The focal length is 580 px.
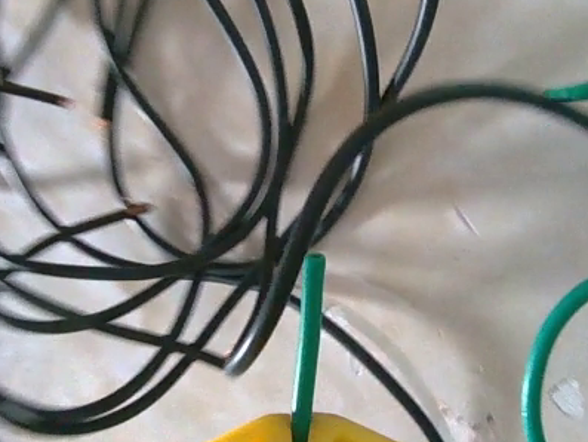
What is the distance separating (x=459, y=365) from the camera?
0.443 feet

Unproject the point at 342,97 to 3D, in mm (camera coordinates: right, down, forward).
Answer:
(12, -29, 139)

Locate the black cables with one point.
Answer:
(157, 162)

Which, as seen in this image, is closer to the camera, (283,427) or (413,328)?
(283,427)

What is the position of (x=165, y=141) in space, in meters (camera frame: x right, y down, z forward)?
(-0.035, -0.022, 0.160)

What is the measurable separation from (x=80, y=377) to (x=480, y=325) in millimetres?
123

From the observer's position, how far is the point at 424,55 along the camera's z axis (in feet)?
0.429

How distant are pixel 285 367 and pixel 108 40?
0.330 feet

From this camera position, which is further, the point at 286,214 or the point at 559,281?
the point at 286,214

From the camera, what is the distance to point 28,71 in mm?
176

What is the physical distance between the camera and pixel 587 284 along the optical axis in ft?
0.391

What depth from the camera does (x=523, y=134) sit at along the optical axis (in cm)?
12.5

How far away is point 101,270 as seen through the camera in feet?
0.474

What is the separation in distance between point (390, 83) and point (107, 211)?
93mm

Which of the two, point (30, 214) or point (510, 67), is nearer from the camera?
point (510, 67)

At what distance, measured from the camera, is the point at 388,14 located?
0.133 m

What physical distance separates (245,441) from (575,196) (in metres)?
0.085

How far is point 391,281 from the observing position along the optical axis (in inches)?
5.49
